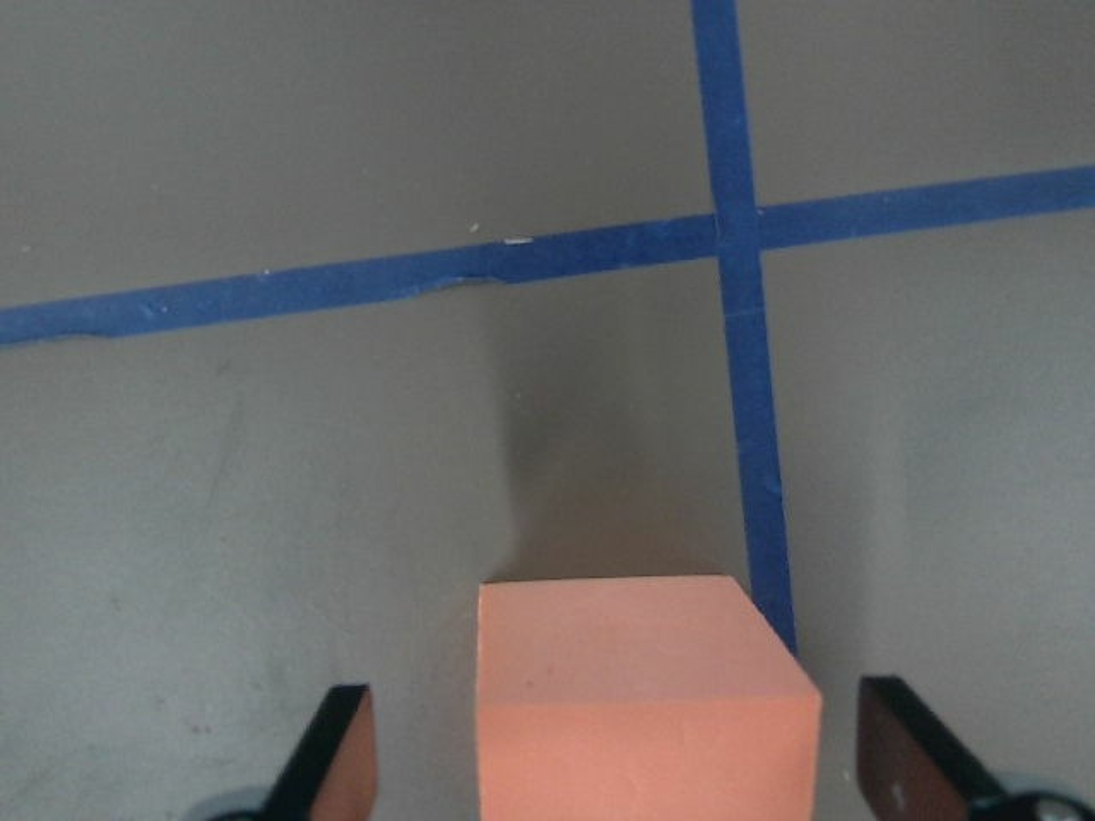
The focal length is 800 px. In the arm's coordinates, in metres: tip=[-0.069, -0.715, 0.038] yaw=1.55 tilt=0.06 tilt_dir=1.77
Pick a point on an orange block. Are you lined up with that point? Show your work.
Orange block: at (640, 700)
Where the gripper would land: (610, 699)
Gap right in the picture: about 0.003 m
Gap up in the picture: about 0.012 m
Picture right, in the arm's axes = (cos(yaw), sin(yaw)) = (cos(1.55), sin(1.55)) = (0.021, 1.000)
Picture up, in the arm's axes = (-sin(yaw), cos(yaw)) = (-1.000, 0.021)
Move = gap right * picture right + gap up * picture up = 0.003 * (0.021, 1.000) + 0.012 * (-1.000, 0.021) = (-0.012, 0.003) m
New position = tip + move = (-0.069, -0.715) + (-0.012, 0.003) = (-0.081, -0.712) m
Length of the move = sqrt((-0.012)^2 + 0.003^2) = 0.012 m
Lined up (within 0.02 m)? 0.012 < 0.02, so yes
